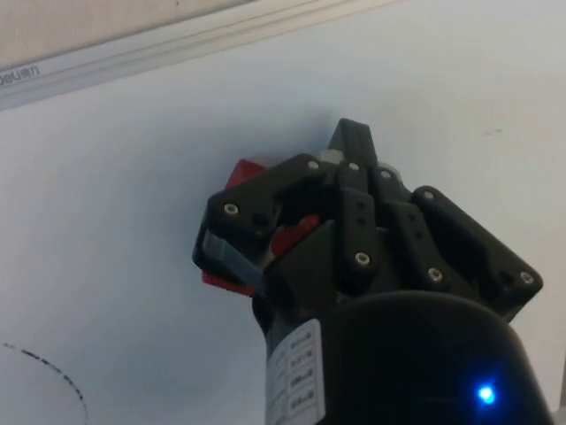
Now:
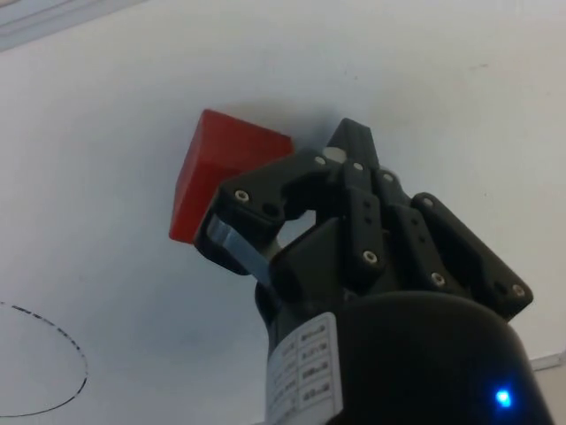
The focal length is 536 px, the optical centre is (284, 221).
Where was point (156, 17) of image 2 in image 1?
[206, 75]
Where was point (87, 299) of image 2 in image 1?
[99, 344]
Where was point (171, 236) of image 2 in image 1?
[205, 279]
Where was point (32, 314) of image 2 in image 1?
[40, 360]
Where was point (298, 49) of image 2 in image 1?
[331, 109]
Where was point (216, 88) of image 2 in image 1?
[252, 142]
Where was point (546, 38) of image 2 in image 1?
[553, 111]
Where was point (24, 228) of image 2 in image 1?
[48, 269]
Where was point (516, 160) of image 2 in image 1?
[522, 220]
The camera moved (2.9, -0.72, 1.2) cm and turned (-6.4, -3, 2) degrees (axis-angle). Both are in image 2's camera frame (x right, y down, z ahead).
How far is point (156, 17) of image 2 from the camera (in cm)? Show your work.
In image 1: (206, 75)
Lens distortion: small
Corrected for the turn = (206, 75) rotated by (6.4, 3, -2) degrees = (226, 12)
Shift in x = 226 − 156 = 70 px
Pixels from centre = 226 − 284 = -58 px
Depth = (focal length × move right − pixels from centre × move ahead) ÷ shift = (536 × 2.9 − (-58) × 1.2) ÷ 70 = (1554.4 − (-69.6)) ÷ 70 = 1624 ÷ 70 = 23.2 cm
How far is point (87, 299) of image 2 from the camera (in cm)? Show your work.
In image 1: (99, 344)
Lens distortion: small
Corrected for the turn = (99, 344) rotated by (6.4, 3, -2) degrees = (136, 286)
Shift in x = 136 − 87 = 49 px
Pixels from centre = 136 − 284 = -148 px
Depth = (focal length × move right − pixels from centre × move ahead) ÷ shift = (536 × 2.9 − (-148) × 1.2) ÷ 49 = (1554.4 − (-177.6)) ÷ 49 = 1732 ÷ 49 = 35.3 cm
